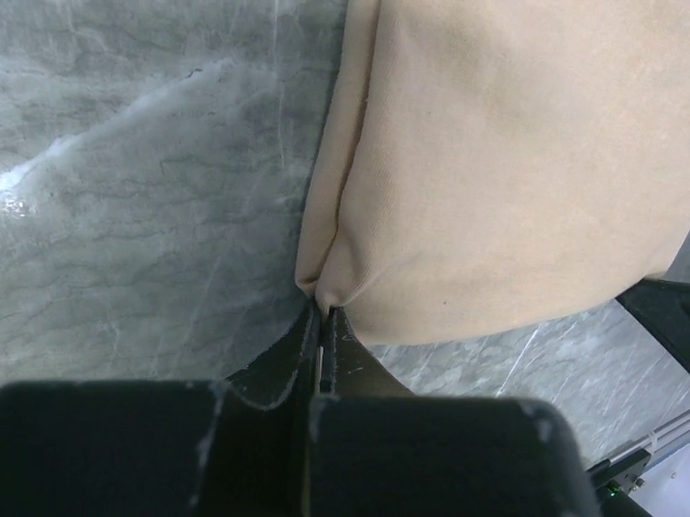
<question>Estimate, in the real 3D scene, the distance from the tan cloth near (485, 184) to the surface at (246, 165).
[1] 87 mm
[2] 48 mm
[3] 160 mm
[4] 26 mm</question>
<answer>1</answer>
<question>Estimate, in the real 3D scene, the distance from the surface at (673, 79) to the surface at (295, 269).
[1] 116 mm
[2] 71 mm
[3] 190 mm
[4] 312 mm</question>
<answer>3</answer>
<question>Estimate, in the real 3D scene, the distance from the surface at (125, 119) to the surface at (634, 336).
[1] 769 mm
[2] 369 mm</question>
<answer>2</answer>
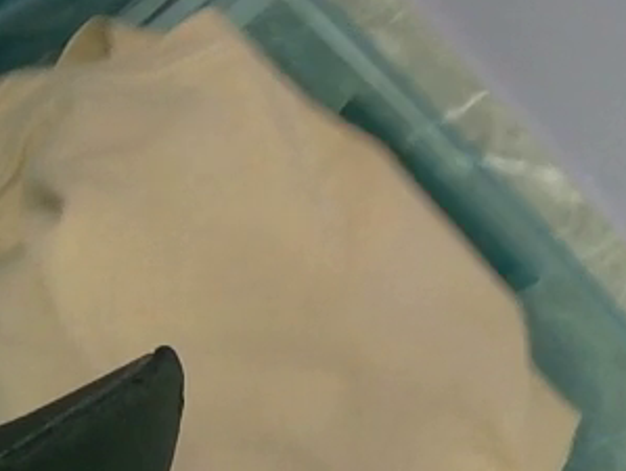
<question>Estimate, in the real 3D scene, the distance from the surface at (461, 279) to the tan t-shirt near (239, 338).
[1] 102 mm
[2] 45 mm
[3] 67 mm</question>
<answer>1</answer>
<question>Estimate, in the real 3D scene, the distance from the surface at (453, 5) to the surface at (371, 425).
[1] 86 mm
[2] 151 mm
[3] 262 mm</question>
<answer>3</answer>
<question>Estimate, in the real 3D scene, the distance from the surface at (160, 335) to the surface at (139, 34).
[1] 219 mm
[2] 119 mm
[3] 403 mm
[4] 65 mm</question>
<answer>2</answer>
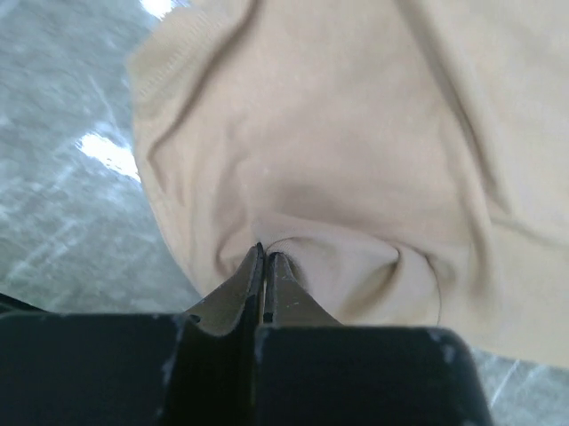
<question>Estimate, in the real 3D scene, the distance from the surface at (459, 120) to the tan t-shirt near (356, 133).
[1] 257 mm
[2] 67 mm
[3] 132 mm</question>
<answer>2</answer>
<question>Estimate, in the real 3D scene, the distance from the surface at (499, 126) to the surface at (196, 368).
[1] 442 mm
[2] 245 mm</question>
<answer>2</answer>
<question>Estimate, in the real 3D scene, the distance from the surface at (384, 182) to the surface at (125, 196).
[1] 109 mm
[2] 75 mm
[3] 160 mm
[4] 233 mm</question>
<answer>3</answer>
